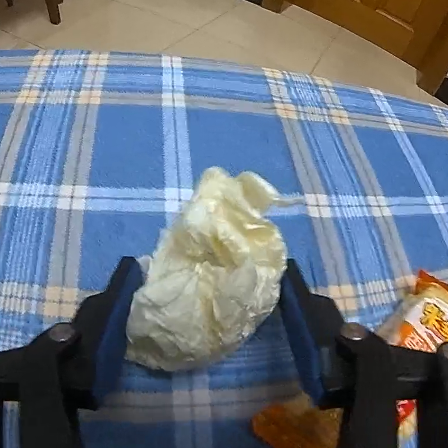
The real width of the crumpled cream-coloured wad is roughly 41 millimetres.
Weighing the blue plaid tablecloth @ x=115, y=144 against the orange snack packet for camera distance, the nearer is the orange snack packet.
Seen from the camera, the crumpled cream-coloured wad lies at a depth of 96 millimetres.
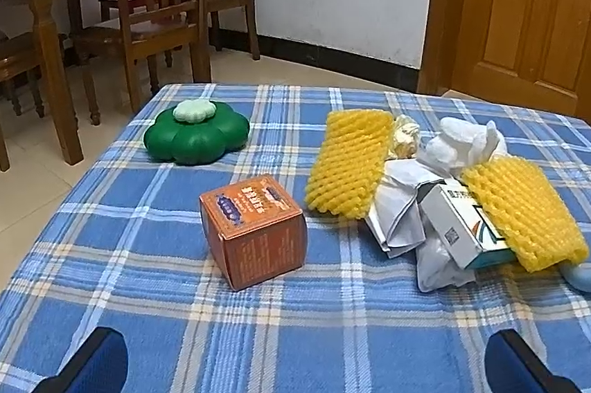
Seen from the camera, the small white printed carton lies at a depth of 224 millimetres.
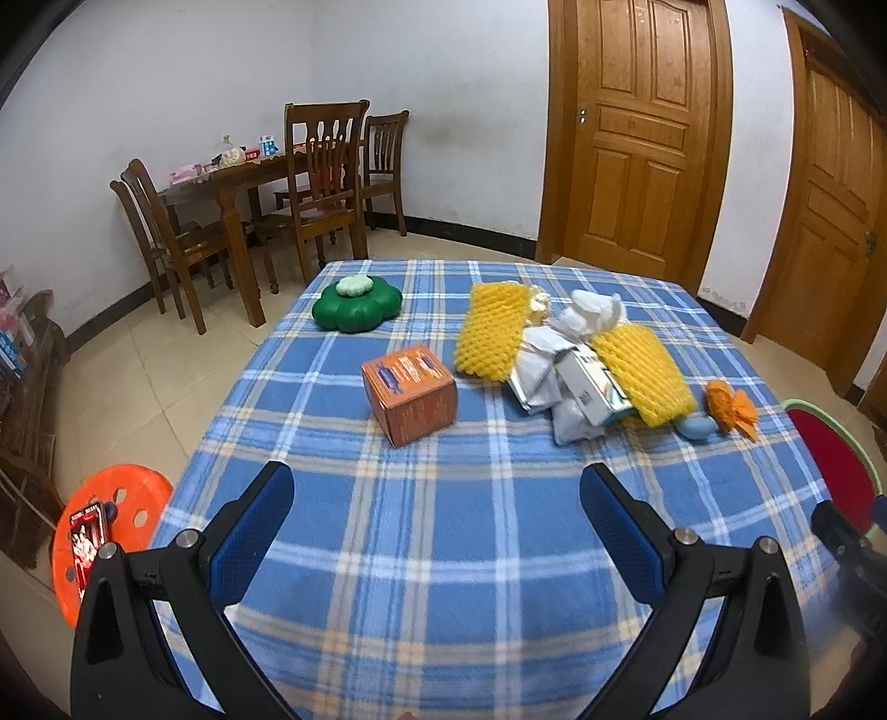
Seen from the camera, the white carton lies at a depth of 197 millimetres.
